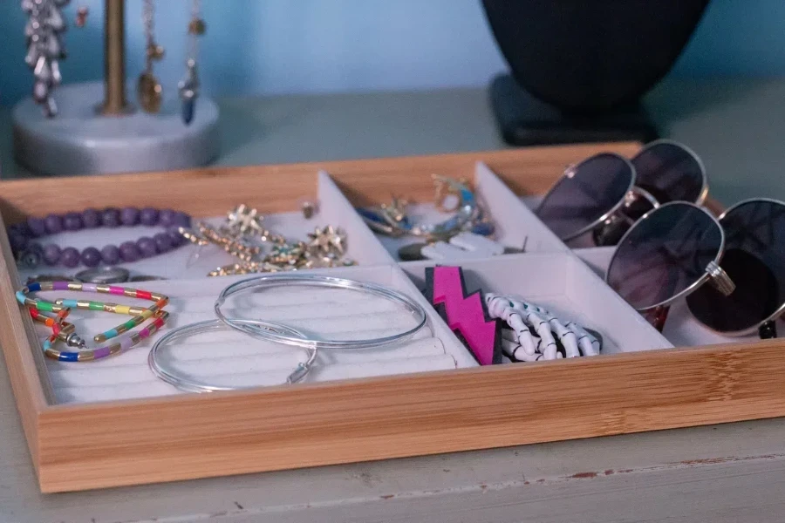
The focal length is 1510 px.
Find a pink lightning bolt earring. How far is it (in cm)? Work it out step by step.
Position in the image: (464, 313)
Edge pixels: (431, 267), (500, 363)
Size in the image = √((500 − 431)² + (363 − 267)²) = 118 px
Physical size ≈ 3.8 cm
Depth = focal length × physical size / size in the image = 1510 × 3.8 / 118 = 48.6 cm
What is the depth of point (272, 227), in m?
0.579
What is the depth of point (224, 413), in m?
0.414
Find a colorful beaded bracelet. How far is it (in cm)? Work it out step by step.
Position in the image: (93, 221)
Edge pixels: (11, 244), (189, 225)
Size in the image = √((189 − 11)² + (244 − 225)²) = 179 px
Physical size ≈ 6.5 cm
Depth = focal length × physical size / size in the image = 1510 × 6.5 / 179 = 54.8 cm
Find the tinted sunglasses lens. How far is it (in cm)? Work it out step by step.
Position in the image: (664, 254)
Edge pixels: (617, 292), (711, 217)
Size in the image = √((711 − 617)² + (292 − 217)²) = 120 px
Physical size ≈ 4.1 cm
Depth = focal length × physical size / size in the image = 1510 × 4.1 / 120 = 51.6 cm
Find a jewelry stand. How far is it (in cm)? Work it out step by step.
Position in the image: (558, 123)
Edge pixels: (494, 109), (656, 135)
Size in the image = √((656 − 494)² + (135 − 109)²) = 164 px
Physical size ≈ 7.3 cm
Depth = focal length × physical size / size in the image = 1510 × 7.3 / 164 = 67.2 cm
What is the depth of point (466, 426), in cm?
43.4
